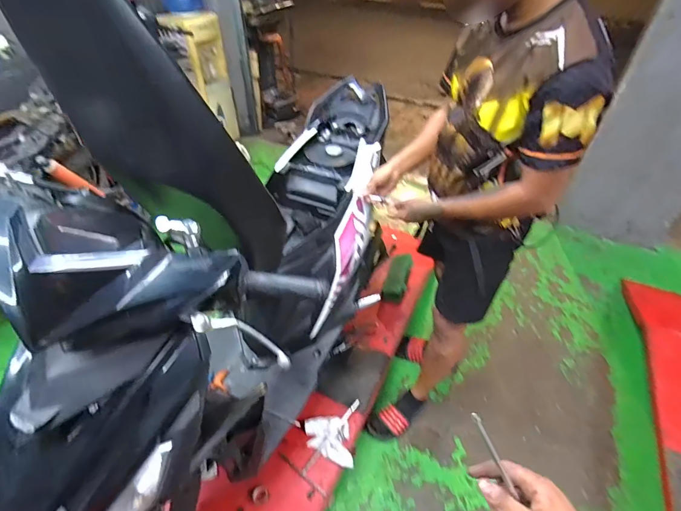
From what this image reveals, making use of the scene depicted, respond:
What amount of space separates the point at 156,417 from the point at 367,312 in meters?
1.10

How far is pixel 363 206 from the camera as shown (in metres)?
1.16

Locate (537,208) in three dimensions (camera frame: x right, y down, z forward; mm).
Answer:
(449, -107, 849)

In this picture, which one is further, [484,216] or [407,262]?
[407,262]

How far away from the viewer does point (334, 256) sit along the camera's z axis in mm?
1108

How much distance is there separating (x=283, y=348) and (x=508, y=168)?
819mm

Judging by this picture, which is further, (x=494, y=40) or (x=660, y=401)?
(x=660, y=401)

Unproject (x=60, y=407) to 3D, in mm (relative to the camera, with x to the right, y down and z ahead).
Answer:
(-404, 219, 539)

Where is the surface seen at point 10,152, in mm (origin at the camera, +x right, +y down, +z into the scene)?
(-1402, -436, 1587)

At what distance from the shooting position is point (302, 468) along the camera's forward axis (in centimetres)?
121.0

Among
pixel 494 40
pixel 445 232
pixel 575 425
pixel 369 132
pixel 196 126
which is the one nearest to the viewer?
pixel 196 126

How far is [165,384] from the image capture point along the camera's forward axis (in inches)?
22.22

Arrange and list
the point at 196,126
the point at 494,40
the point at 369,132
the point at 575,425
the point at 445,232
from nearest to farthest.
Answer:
the point at 196,126 < the point at 494,40 < the point at 445,232 < the point at 369,132 < the point at 575,425

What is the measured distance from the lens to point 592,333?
1832mm

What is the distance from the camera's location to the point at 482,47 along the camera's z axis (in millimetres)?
869

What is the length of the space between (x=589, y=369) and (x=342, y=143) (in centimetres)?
145.1

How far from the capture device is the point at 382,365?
1.45m

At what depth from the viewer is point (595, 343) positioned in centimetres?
176.4

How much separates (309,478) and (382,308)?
0.72 m

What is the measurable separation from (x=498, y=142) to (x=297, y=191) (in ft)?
2.07

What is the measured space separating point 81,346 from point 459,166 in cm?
87.3

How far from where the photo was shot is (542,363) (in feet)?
5.50

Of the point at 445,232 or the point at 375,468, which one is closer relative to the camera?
the point at 445,232
